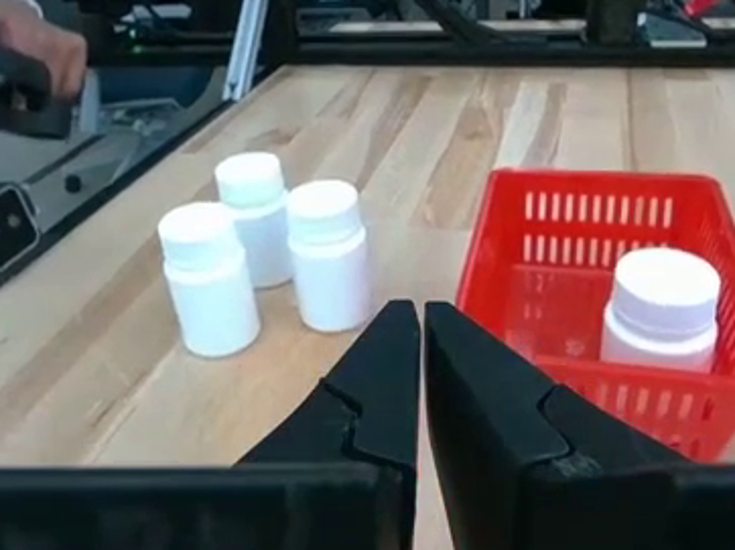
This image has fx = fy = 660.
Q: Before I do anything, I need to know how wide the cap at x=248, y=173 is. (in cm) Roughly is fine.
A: Maybe 4 centimeters.
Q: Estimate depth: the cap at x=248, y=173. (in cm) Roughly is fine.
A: Close to 36 centimeters.
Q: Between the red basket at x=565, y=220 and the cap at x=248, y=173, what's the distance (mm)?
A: roughly 173 millimeters
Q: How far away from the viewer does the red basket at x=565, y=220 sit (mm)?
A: Maybe 357 millimeters.
